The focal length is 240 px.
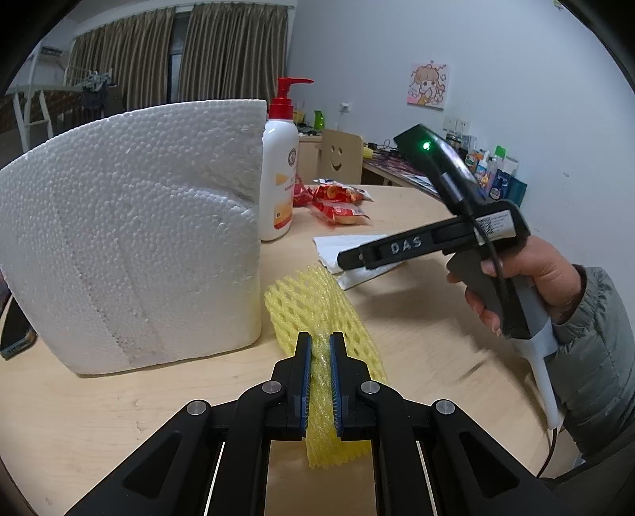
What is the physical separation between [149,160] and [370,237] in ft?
0.961

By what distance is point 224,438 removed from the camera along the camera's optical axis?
0.063 metres

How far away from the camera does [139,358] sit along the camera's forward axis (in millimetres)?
128

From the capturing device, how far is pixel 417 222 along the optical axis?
414 millimetres

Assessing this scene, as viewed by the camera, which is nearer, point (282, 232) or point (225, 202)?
point (225, 202)

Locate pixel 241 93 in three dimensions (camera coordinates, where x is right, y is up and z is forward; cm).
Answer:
(-105.6, 248.0, 250.2)

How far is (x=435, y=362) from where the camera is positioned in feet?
0.581

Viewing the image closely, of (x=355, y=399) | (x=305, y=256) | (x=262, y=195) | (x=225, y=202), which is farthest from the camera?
(x=305, y=256)

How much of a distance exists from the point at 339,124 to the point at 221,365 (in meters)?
2.227

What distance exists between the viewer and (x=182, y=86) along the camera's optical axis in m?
2.051

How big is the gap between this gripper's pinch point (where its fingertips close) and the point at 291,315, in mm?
21

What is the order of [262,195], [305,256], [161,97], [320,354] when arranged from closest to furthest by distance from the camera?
[320,354]
[262,195]
[305,256]
[161,97]

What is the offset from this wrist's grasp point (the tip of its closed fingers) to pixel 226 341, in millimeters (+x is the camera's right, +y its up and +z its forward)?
(-63, -10, 25)

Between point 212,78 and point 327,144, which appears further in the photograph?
point 212,78

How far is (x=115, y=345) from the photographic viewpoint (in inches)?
4.42

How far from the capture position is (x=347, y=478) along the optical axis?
0.102m

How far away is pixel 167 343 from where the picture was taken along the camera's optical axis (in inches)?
5.23

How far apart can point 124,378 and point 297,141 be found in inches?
11.36

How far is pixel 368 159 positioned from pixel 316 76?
1.998 meters

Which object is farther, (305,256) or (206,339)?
(305,256)

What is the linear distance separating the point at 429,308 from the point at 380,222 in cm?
19.5

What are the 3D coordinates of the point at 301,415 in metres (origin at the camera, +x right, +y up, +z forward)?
(-0.006, -0.045, 0.070)

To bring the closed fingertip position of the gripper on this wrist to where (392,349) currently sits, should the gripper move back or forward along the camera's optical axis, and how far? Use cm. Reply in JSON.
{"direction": "forward", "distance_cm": 5.5}

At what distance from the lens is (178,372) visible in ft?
0.467

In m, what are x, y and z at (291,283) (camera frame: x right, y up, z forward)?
(-0.017, -0.005, 0.154)

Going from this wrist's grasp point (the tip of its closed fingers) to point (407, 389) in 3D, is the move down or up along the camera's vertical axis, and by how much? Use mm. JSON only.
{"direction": "down", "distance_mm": 47}

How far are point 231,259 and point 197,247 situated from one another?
2.0cm
